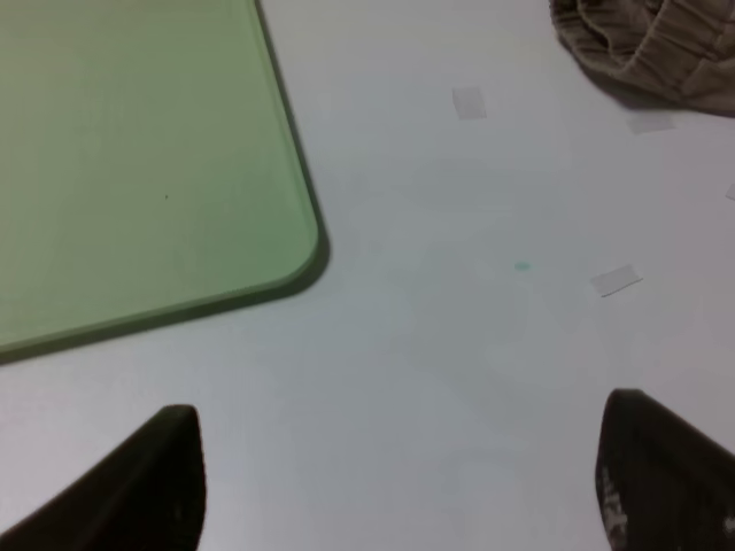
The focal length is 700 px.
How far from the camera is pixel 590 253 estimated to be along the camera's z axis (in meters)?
0.41

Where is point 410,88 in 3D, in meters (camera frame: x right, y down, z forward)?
(0.030, -0.127, 0.488)

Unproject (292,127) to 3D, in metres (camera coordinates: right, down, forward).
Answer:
(-0.051, -0.097, 0.471)

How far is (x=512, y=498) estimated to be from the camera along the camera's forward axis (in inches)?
13.49

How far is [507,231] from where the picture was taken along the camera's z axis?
424mm

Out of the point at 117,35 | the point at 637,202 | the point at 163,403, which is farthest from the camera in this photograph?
the point at 117,35

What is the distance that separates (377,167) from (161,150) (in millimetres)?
141

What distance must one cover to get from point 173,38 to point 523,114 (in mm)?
256

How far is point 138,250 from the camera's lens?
16.37 inches

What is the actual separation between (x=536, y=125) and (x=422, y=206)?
0.10 m

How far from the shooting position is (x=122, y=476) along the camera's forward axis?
8.2cm

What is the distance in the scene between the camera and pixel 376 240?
1.387 ft

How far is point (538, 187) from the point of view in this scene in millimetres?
441

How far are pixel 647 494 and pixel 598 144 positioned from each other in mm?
400

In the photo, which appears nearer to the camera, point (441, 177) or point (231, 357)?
point (231, 357)

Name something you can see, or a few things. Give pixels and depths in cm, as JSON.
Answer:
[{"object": "waistband", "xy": [654, 46], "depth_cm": 43.1}]

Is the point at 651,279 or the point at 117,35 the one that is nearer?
the point at 651,279

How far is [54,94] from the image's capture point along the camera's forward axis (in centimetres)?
48.4
